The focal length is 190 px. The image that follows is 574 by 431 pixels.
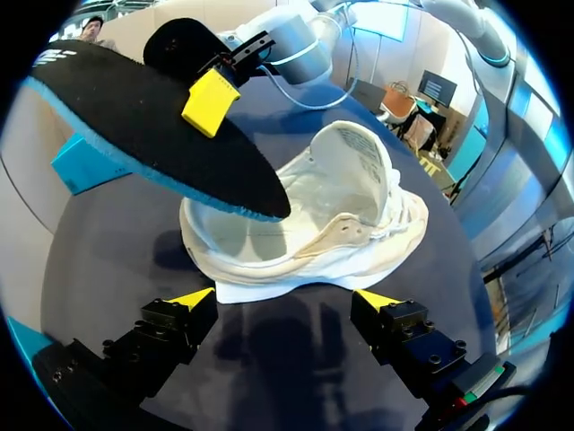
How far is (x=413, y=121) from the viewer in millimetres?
1643

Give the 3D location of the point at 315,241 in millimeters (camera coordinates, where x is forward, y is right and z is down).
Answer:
(123, 20, 14)

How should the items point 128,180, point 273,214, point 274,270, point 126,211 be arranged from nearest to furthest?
point 273,214, point 274,270, point 126,211, point 128,180

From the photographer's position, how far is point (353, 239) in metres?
0.130

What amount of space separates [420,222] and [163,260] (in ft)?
1.071

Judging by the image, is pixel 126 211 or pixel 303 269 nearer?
pixel 303 269

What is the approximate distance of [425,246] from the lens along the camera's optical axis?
0.764 feet

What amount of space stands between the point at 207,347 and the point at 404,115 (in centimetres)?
194.7

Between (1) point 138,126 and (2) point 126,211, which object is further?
(2) point 126,211

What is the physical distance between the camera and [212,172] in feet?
0.217

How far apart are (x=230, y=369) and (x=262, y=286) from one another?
10.1 centimetres

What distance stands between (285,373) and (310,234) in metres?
0.156

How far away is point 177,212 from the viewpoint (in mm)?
256

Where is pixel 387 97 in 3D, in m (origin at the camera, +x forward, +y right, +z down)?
(1.226, 0.898, -1.072)

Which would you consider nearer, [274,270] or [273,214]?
[273,214]

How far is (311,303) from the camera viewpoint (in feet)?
0.629

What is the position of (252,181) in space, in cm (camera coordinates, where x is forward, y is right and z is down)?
(9.3, -1.7, -1.9)

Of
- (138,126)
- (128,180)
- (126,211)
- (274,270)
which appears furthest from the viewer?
(128,180)

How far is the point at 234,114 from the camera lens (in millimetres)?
444

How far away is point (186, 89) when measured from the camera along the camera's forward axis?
0.259 feet

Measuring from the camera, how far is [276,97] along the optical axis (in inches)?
20.77

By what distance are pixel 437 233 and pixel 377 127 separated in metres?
0.335

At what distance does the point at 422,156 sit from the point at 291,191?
2.406 metres
